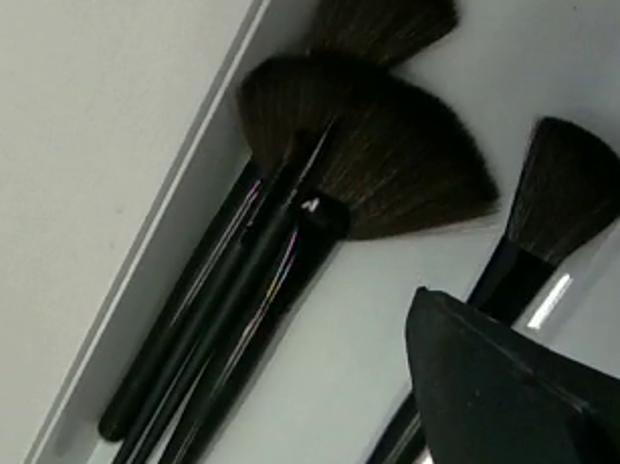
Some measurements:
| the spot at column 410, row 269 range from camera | 235 mm |
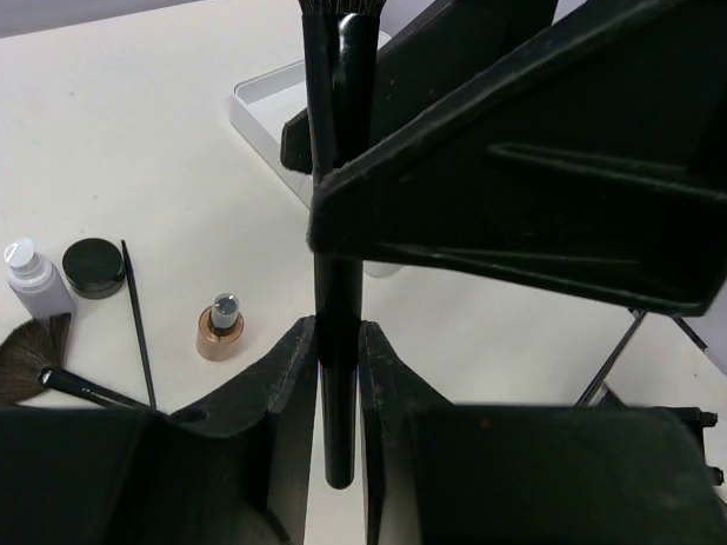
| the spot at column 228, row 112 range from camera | 537 mm |
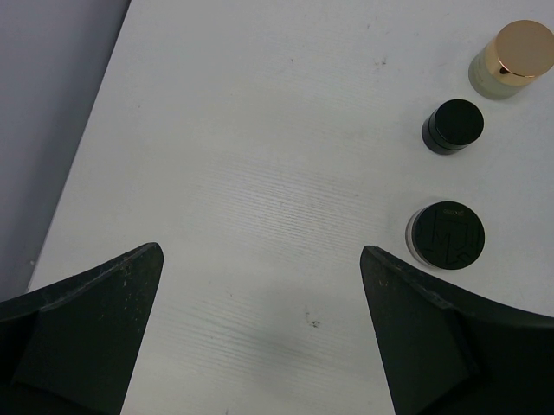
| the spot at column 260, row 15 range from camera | 362 mm |
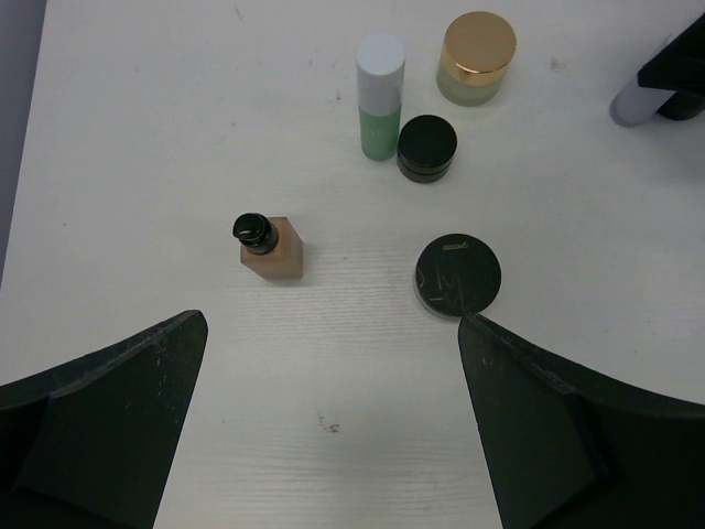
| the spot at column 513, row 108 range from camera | 362 mm |
